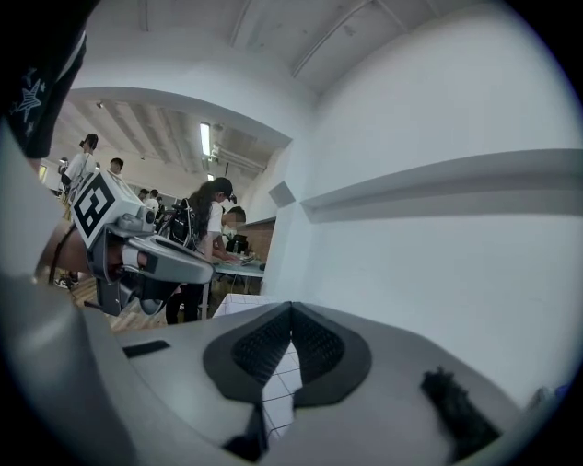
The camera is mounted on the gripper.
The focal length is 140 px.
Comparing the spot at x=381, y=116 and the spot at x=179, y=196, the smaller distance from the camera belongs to the spot at x=381, y=116.
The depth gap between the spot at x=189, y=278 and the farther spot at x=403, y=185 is 37.2 centimetres.
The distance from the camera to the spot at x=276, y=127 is 96.5 centimetres.
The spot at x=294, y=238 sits 105.1 centimetres from the camera.
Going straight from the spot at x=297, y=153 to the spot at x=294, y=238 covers 69.6 centimetres.
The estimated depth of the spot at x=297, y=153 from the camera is 105.0 centimetres.
